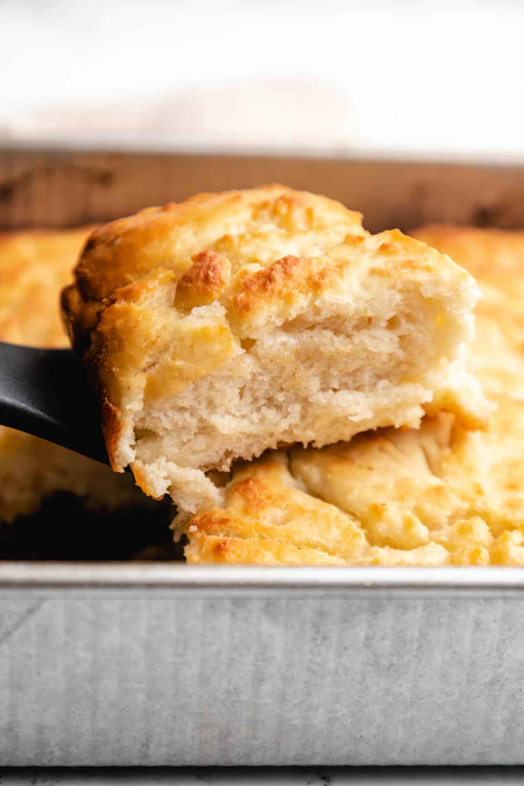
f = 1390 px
How much distance lies between the golden brown biscuit at (x=261, y=333) and the spot at pixel (x=66, y=425), point to point? Tell me briefly.
Roughly 45 mm.
From the camera, how far is the spot at pixel (x=66, y=425)? Answer in a sentence.
It's roughly 284 mm from the lens.
Camera distance of the golden brown biscuit at (x=261, y=333)? Tell me briefly.
273 mm from the camera.
Camera-to-spot at pixel (x=120, y=260) range? Answer in a sentence.
The depth is 294 mm.
Camera distance of the spot at pixel (x=59, y=646)? Tell me briefly.
Looks like 245 mm.
does the spot at pixel (x=255, y=460) sit further than 600 mm away from the lens
(yes/no)
No.
